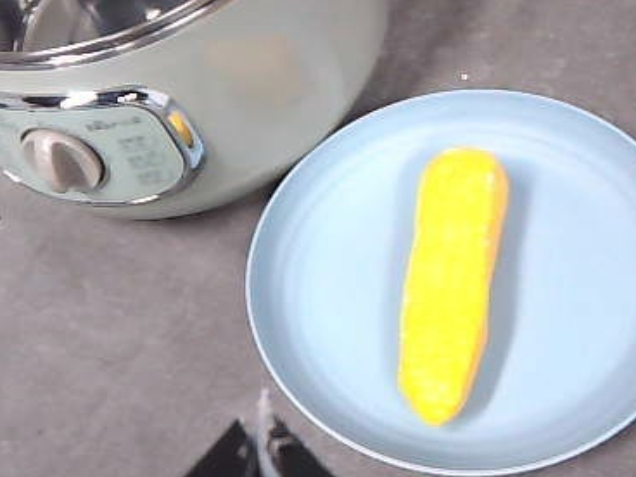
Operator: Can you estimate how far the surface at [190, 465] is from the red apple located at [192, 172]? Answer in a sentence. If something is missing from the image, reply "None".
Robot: None
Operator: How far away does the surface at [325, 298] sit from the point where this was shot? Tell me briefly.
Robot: Close to 388 millimeters.
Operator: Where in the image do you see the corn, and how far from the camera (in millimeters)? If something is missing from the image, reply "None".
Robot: [451, 280], 344 millimeters
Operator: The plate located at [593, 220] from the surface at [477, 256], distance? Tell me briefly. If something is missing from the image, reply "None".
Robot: Just about 72 millimeters.
